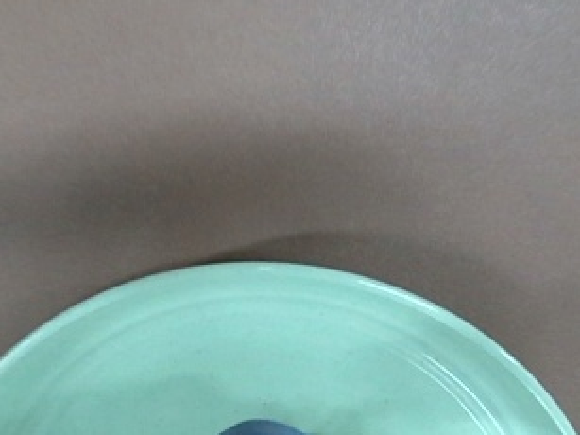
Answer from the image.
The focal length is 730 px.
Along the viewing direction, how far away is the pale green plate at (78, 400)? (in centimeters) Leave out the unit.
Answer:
21
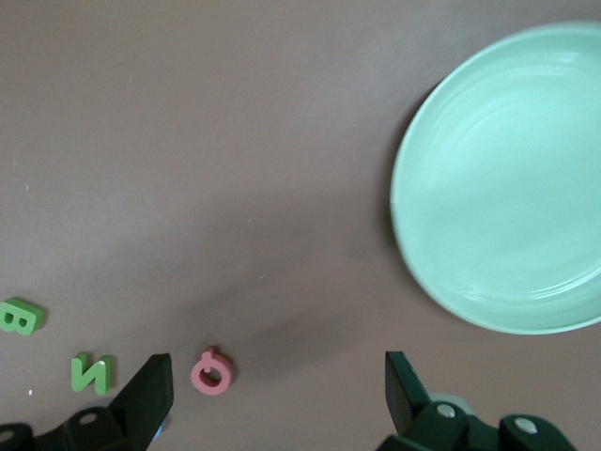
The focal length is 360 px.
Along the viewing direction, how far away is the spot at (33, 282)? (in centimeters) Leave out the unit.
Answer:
29
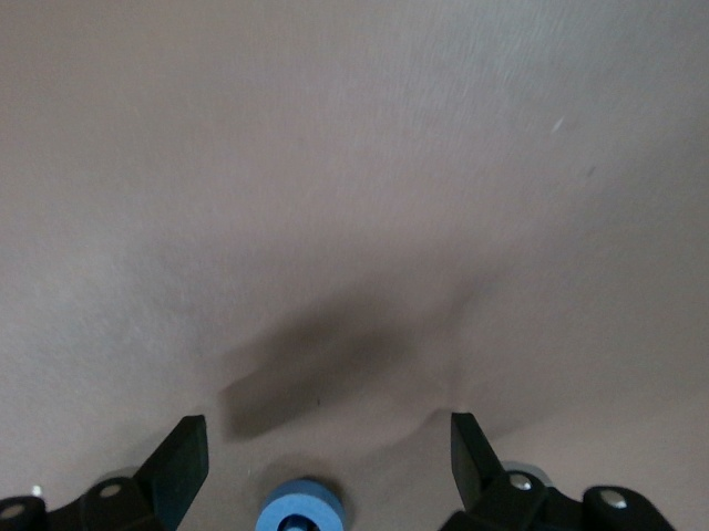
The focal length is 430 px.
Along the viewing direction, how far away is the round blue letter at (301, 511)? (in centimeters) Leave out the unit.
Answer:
16
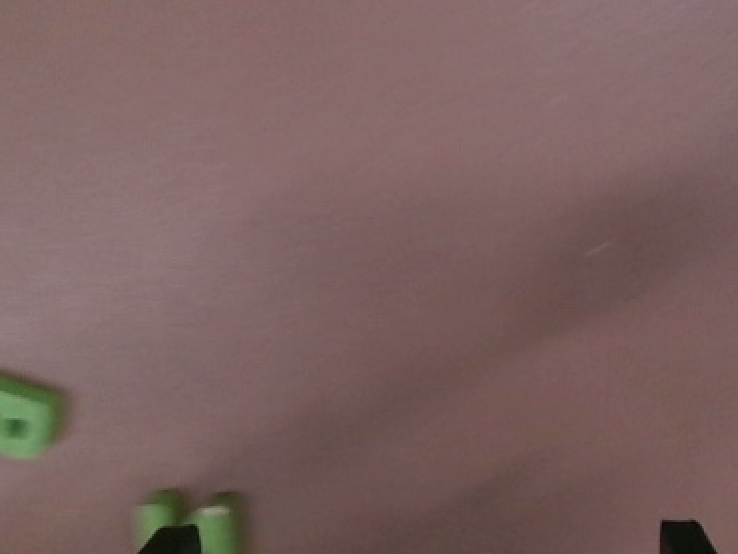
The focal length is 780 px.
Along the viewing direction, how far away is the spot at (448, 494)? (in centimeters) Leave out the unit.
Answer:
25
